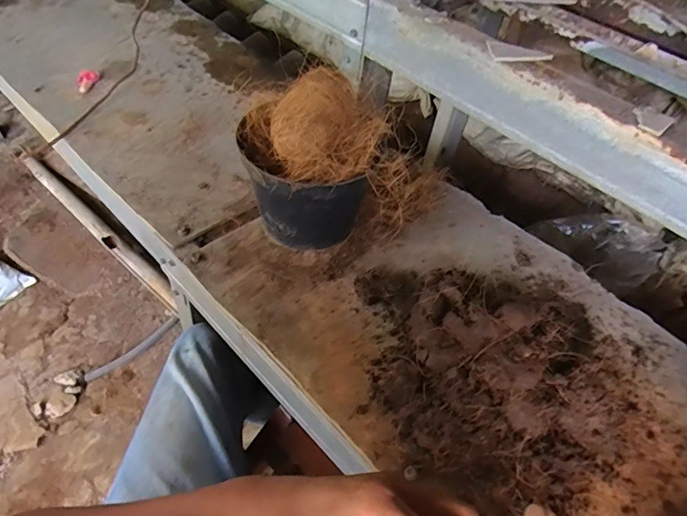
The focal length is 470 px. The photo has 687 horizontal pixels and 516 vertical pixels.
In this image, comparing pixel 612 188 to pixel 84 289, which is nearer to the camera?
pixel 612 188

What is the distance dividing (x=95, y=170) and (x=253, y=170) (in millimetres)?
317

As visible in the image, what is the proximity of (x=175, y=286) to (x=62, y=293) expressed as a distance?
818 millimetres

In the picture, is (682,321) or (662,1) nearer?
(662,1)

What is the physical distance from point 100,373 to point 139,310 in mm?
185

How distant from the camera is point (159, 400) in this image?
1.894 feet

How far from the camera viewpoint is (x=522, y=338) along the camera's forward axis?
0.50 meters

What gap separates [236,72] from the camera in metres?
0.87

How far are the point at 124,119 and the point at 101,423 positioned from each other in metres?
0.67

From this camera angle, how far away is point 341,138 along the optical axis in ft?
1.67

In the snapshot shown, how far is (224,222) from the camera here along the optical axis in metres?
0.63

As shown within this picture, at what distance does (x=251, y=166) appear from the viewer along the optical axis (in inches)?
20.03

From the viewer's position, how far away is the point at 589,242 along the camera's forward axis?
3.109ft

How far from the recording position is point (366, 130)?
1.706 feet

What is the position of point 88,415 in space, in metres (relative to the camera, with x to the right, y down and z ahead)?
(-0.567, 0.348, 1.037)

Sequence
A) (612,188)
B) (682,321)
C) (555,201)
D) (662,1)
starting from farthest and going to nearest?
1. (555,201)
2. (682,321)
3. (662,1)
4. (612,188)

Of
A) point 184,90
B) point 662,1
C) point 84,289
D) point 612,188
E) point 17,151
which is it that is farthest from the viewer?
point 17,151

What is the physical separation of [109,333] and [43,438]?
0.904 feet

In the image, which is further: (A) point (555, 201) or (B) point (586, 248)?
(A) point (555, 201)

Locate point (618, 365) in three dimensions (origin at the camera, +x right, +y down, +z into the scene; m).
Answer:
(0.316, 0.123, 0.538)

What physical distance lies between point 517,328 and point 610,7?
492 millimetres

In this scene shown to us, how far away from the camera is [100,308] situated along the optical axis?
1.23 metres

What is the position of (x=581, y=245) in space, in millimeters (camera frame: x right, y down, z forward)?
(485, -26, 952)
